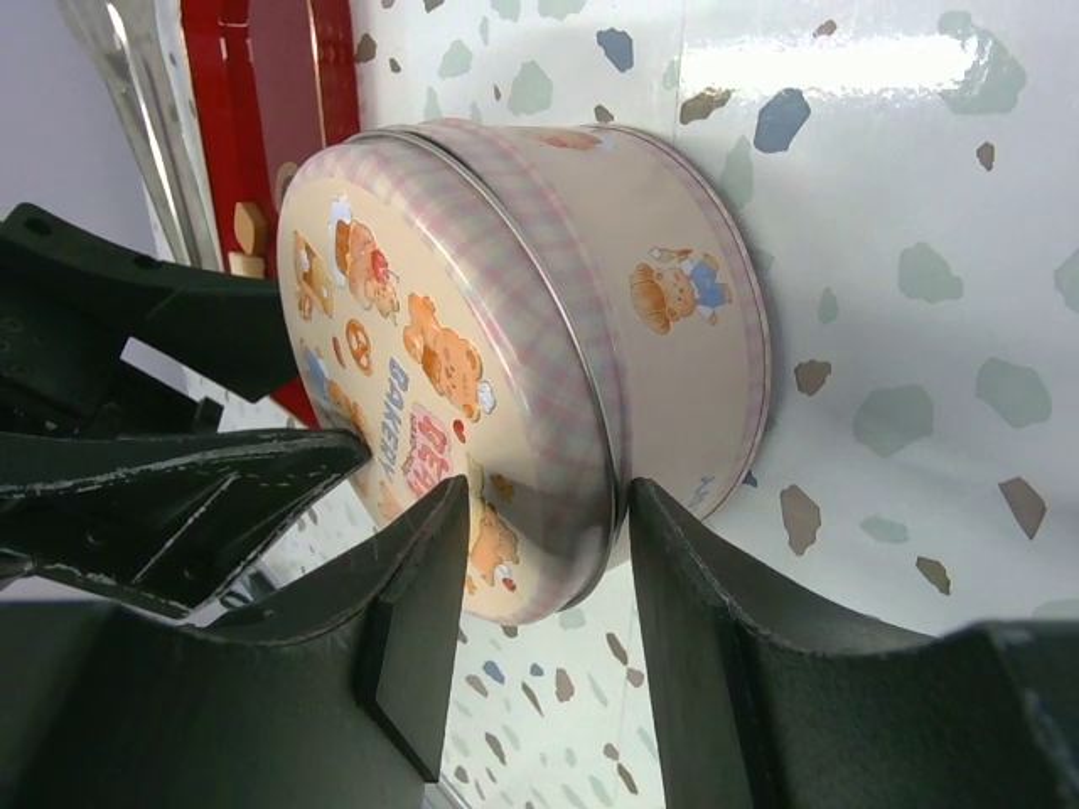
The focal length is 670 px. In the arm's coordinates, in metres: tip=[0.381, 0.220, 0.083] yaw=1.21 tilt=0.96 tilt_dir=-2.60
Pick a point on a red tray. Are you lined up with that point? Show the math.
Red tray: at (272, 59)
Going straight down, the gripper lands at: (546, 494)
Gap right in the image ≈ -0.291 m
Gap up in the image ≈ 0.128 m
Image right, in the arm's axes = (cos(yaw), sin(yaw)) = (cos(1.21), sin(1.21)) = (0.353, 0.936)
Image up, in the arm's axes = (-sin(yaw), cos(yaw)) = (-0.936, 0.353)
Move = gap right · image right + gap up · image up = -0.291 · (0.353, 0.936) + 0.128 · (-0.936, 0.353) = (-0.223, -0.227) m
Goal = tip + move = (0.381, 0.220) + (-0.223, -0.227) = (0.158, -0.007) m
Distance to move = √((-0.223)² + (-0.227)²) = 0.318 m
Lined up (within 0.02 m)? 0.318 ≥ 0.02, so no
